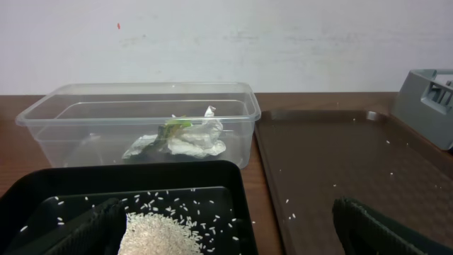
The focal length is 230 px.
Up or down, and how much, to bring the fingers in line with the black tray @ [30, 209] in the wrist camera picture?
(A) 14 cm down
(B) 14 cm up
A
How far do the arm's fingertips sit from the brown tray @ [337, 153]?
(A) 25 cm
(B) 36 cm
B
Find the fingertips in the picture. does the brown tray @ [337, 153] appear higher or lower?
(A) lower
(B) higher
B
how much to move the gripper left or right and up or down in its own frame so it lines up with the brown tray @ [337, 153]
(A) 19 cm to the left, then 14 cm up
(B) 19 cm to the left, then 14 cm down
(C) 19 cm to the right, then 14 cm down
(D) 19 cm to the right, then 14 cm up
C
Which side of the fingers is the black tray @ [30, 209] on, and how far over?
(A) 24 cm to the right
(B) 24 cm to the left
B
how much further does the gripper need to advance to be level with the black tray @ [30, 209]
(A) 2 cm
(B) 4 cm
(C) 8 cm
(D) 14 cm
D
